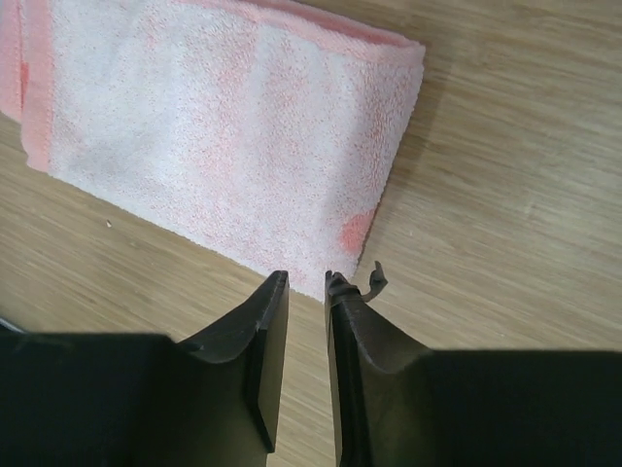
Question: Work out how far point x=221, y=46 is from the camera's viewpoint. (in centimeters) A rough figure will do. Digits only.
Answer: 17

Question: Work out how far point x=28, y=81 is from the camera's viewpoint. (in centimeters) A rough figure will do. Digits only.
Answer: 23

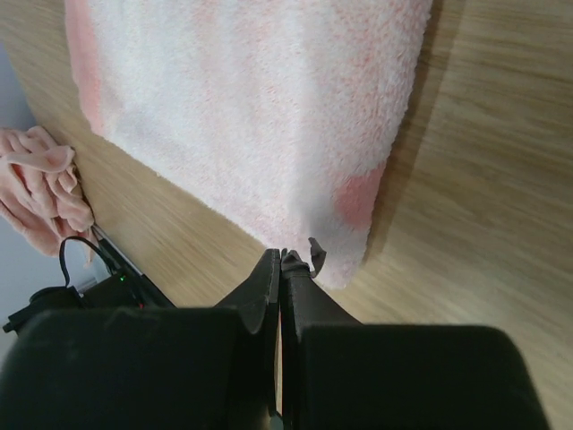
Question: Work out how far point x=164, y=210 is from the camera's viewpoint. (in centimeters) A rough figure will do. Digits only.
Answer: 32

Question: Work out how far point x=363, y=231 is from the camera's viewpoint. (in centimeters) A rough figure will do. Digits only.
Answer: 15

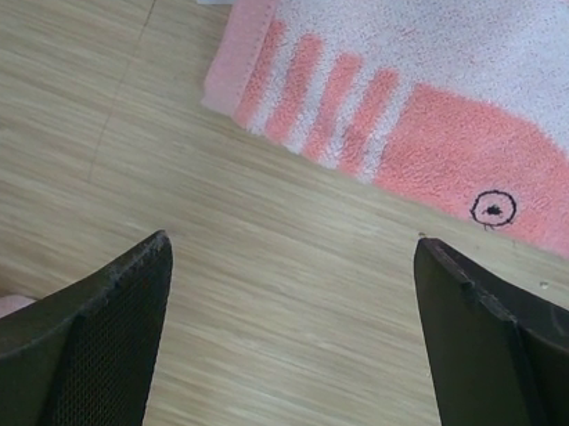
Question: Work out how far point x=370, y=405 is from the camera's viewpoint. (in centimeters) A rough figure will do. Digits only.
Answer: 31

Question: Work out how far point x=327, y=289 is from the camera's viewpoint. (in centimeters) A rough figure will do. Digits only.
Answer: 29

